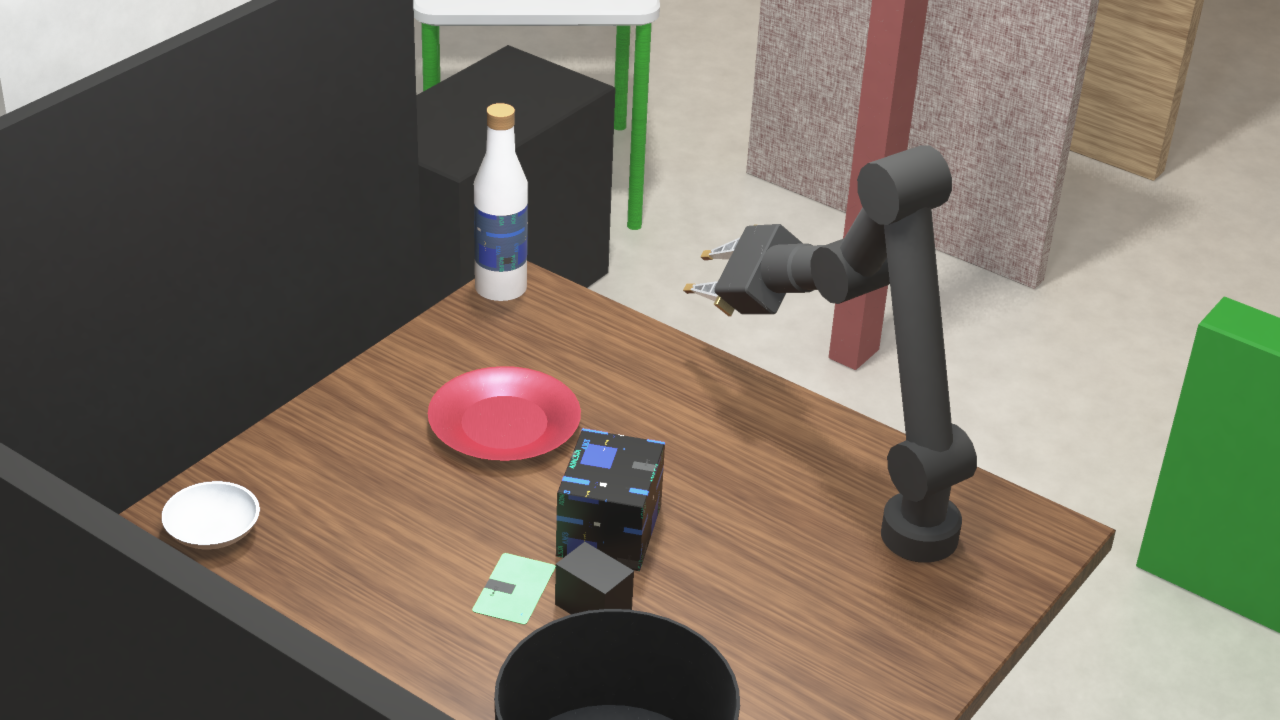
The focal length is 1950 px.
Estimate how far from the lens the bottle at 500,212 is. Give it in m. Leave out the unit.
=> 2.16
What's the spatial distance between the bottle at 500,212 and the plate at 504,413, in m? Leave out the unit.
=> 0.24
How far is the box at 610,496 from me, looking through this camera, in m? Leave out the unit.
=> 1.83
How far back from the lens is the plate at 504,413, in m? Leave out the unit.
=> 2.05
